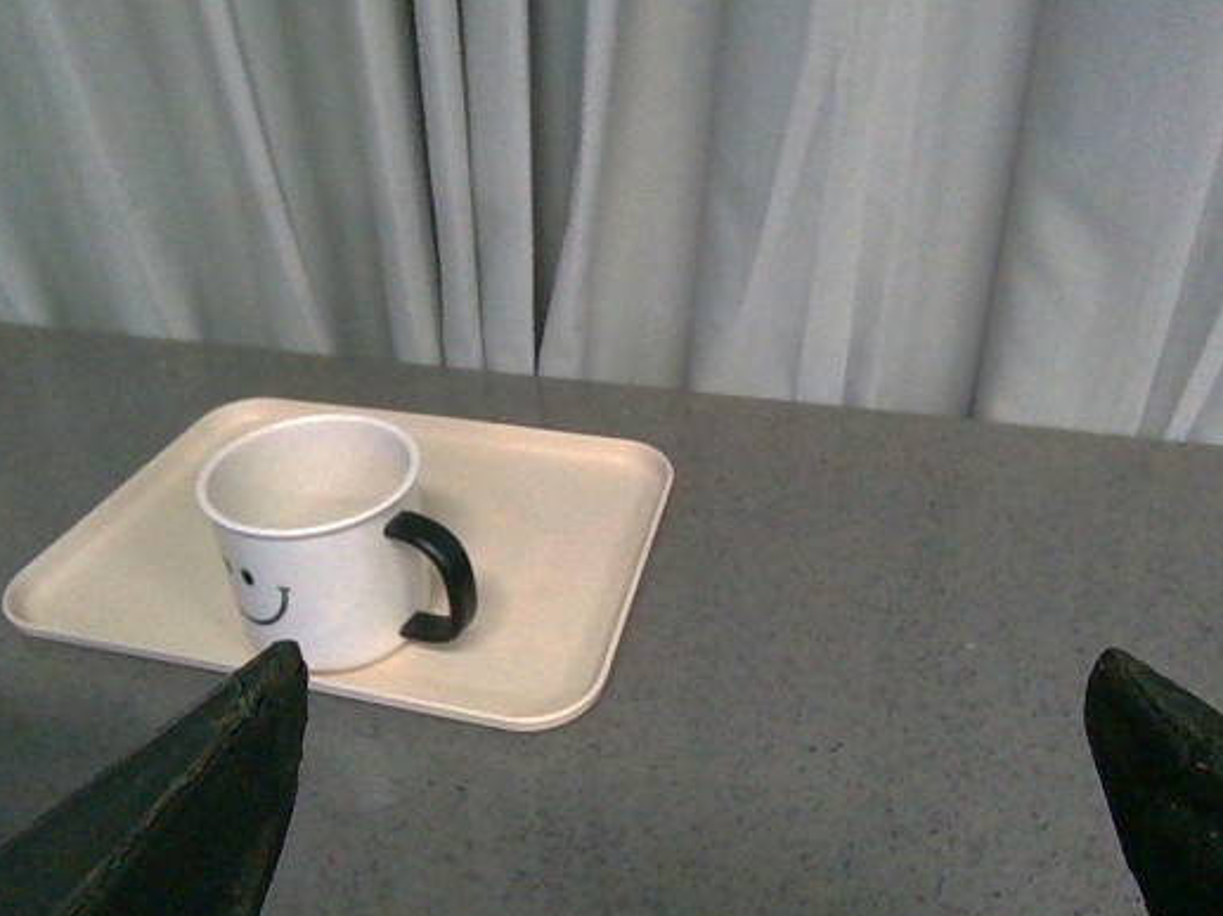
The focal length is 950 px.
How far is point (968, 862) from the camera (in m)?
0.34
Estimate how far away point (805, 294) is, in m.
0.58
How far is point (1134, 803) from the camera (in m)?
0.09
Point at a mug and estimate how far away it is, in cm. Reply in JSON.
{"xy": [306, 498], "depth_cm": 45.3}
